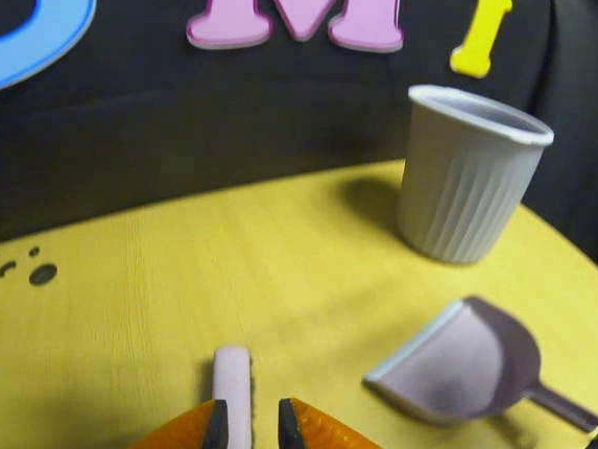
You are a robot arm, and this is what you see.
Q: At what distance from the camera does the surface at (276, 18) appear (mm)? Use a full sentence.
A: In this image, the depth of the surface at (276, 18) is roughly 372 millimeters.
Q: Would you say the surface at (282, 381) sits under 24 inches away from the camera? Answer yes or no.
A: yes
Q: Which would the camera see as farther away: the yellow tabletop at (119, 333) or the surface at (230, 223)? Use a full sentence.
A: Of the yellow tabletop at (119, 333) and the surface at (230, 223), the one farther from the camera is the surface at (230, 223).
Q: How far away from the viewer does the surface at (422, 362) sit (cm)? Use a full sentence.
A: In this image, the depth of the surface at (422, 362) is roughly 35.9 centimeters.
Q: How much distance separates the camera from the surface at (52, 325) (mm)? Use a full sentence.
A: From the viewpoint of this photo, the surface at (52, 325) is 357 millimeters away.
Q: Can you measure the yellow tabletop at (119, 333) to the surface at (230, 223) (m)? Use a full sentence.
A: The straight-line distance between the yellow tabletop at (119, 333) and the surface at (230, 223) is 0.283 meters.
